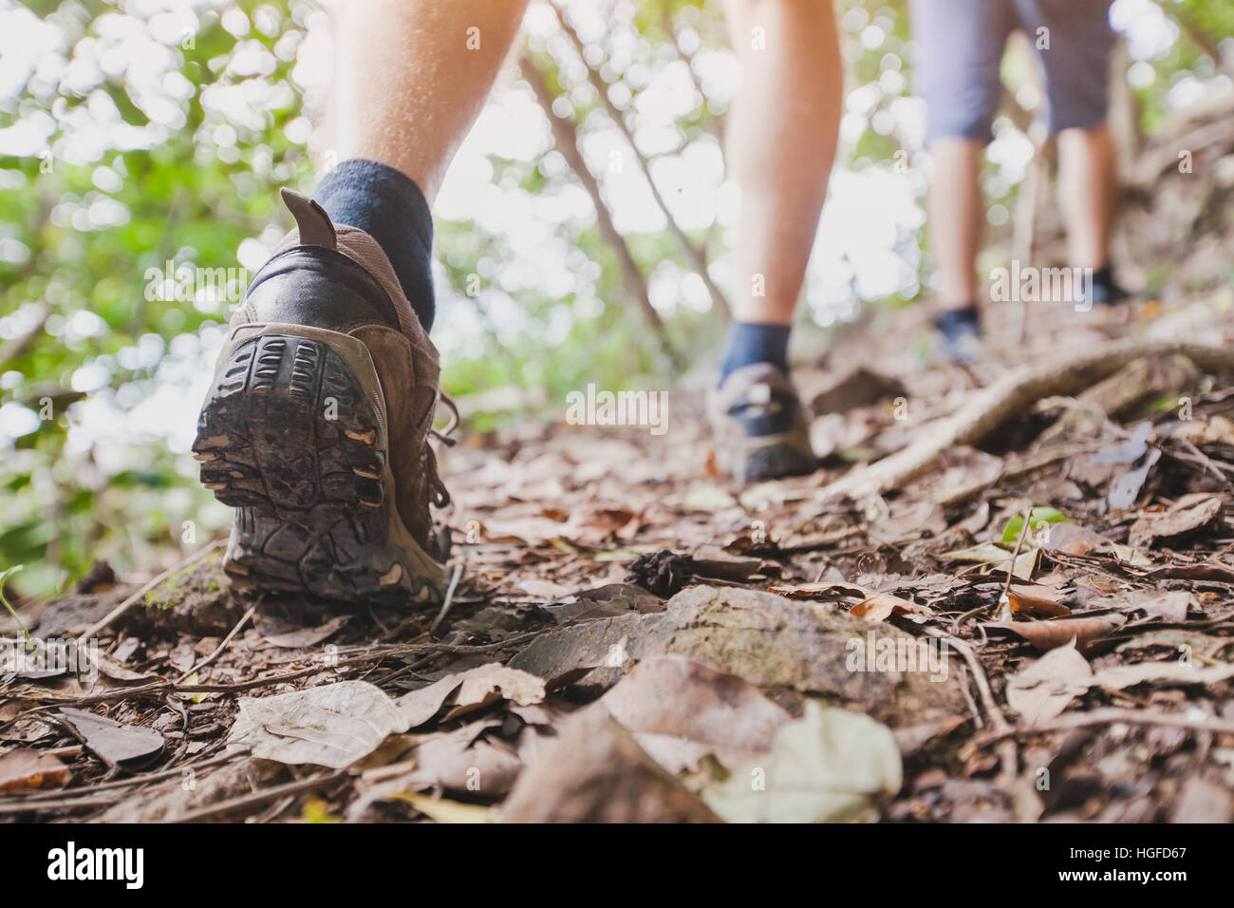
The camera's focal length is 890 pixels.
From the look of it, the twig at (278, 678) is 0.47 m from the camera.
In the depth comparison of the black sock at (386, 221) and the hiking boot at (326, 423), the closer one is the hiking boot.
Measured from the camera, the point at (342, 315) is 0.49 m away.
Looking through the camera, the point at (365, 56) is about 0.55 m away.
The camera depth at the point at (357, 158) is 0.54 m.
From the lens, the point at (269, 492) is about 0.49 m away.
